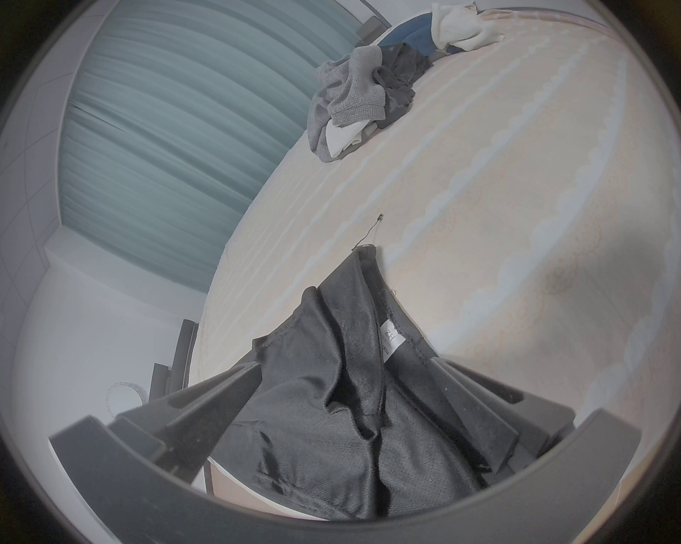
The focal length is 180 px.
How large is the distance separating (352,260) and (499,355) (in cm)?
11.4

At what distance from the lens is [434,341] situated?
0.096 meters

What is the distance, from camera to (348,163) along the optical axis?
0.896 feet

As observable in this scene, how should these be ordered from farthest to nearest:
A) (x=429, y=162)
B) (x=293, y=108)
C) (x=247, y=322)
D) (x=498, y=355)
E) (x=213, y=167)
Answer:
(x=213, y=167) → (x=293, y=108) → (x=247, y=322) → (x=429, y=162) → (x=498, y=355)

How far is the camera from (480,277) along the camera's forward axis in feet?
0.294

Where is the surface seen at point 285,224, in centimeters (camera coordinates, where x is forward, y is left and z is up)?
(37.0, 11.4, 10.1)

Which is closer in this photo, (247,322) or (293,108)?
(247,322)

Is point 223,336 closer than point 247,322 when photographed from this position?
No

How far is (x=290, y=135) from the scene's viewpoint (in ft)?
3.924

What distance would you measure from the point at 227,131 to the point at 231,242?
0.877 meters

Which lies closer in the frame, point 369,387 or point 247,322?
point 369,387

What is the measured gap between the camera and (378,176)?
0.654 feet

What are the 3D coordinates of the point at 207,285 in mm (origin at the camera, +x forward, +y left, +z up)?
(2160, 1796, -184)

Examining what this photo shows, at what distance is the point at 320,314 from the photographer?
0.478 ft

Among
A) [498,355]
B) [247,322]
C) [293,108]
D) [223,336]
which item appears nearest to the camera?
[498,355]

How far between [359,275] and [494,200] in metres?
0.109

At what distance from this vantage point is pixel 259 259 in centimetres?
40.9

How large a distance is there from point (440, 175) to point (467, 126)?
0.232 feet

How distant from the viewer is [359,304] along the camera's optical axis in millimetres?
129

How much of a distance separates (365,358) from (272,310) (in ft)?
0.617

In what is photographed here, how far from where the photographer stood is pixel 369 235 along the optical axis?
172mm

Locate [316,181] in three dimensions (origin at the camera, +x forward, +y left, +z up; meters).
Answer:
(0.342, 0.047, 0.180)

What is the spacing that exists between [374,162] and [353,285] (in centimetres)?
17.7
